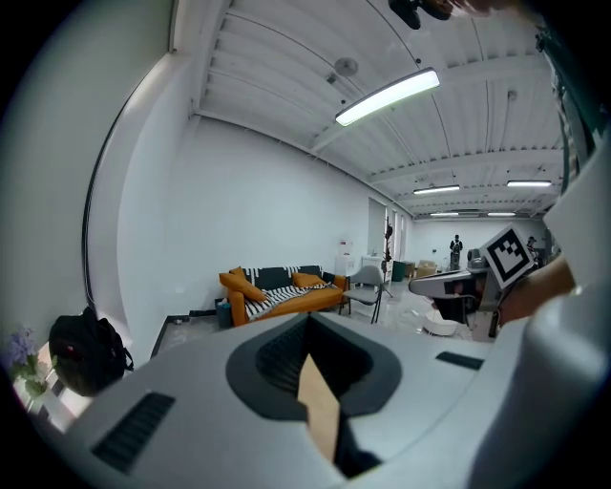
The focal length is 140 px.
> Looking at this photo, what's the depth of the point at <183, 317>? Answer in cm.
132 cm.
> Looking at this photo, what's the depth of the point at <288, 291>? Answer in cm.
184 cm.
> Looking at this photo, what's the depth of the point at <272, 230>? Answer in cm.
212 cm.
> Looking at this photo, what's the depth of the point at <390, 123>? Answer in cm.
158 cm.
